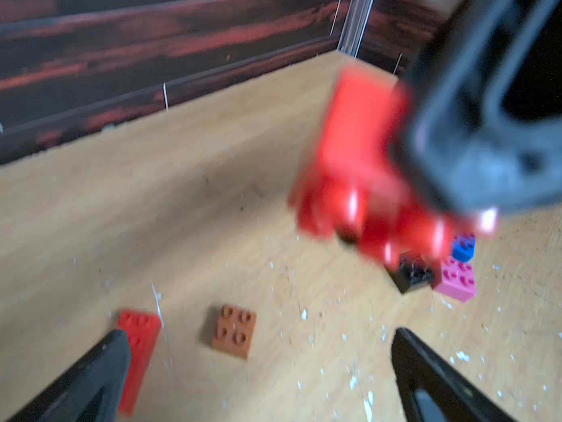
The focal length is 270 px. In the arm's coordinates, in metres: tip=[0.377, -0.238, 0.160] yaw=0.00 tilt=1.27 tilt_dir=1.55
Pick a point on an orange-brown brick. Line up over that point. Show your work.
Orange-brown brick: at (233, 337)
Where the gripper would land: (241, 418)
Error right in the image ≈ -0.008 m
Error up in the image ≈ 0.047 m
Image right, in the arm's axes = (cos(yaw), sin(yaw)) = (cos(0.00), sin(0.00)) = (1.000, 0.000)
Image up, in the arm's axes = (-sin(yaw), cos(yaw)) = (0.000, 1.000)
Move = error right × image right + error up × image up = -0.008 × (1.000, 0.000) + 0.047 × (0.000, 1.000) = (-0.008, 0.047) m
Target = tip + move = (0.377, -0.238) + (-0.008, 0.047) = (0.369, -0.191) m
Length of the move = √((-0.008)² + 0.047²) = 0.048 m
Lined up before moving (within 0.02 m)? 0.048 ≥ 0.02, so no
